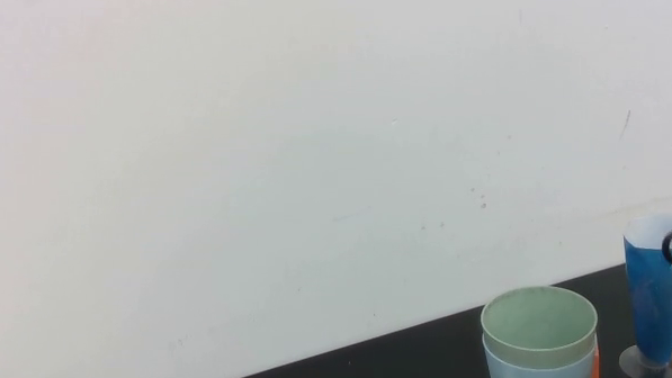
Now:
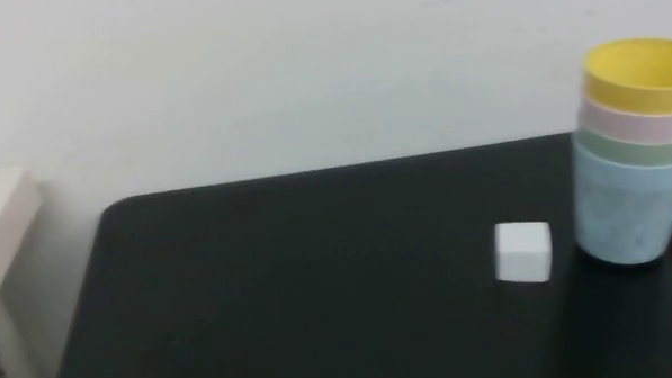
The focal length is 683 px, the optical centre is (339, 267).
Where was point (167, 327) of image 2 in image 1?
out of view
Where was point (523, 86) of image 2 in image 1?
[435, 272]
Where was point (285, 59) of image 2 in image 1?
[213, 283]
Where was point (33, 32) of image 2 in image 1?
out of view
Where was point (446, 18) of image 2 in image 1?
[355, 229]
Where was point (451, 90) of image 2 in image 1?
[371, 286]
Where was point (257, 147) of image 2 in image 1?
[195, 363]
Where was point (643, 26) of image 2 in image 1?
[530, 209]
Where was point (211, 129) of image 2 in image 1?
[149, 355]
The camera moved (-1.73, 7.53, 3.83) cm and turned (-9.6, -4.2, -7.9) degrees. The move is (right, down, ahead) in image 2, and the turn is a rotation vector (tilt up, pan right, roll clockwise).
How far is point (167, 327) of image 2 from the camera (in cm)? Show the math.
In image 1: out of view, so can't triangulate
Depth ≈ 48.5 cm
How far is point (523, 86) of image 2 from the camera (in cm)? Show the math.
In image 1: (435, 272)
Lens distortion: small
With the camera's turn undone = (435, 272) rotated by (9.6, 4.2, 7.9) degrees = (494, 173)
Disparity in y = 173 - 86 = 87 px
Pixels from centre = 173 - 267 = -94 px
Depth = (focal length · move down - pixels from centre · move ahead) / disparity = (683 · 7.53 - (-94) · 3.83) / 87 = (5142.99 - (-360.02)) / 87 = 5503.01 / 87 = 63.3 cm
